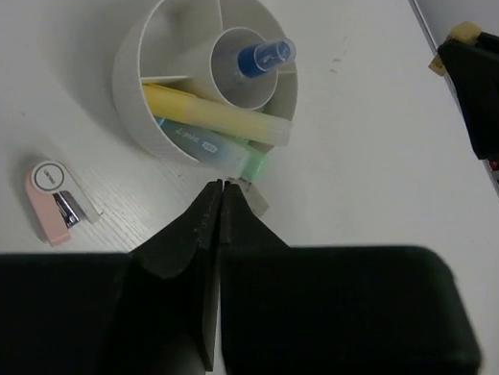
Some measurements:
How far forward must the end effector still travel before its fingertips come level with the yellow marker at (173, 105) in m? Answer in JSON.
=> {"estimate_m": 0.111}
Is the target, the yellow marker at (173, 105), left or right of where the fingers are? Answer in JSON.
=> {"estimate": "left"}
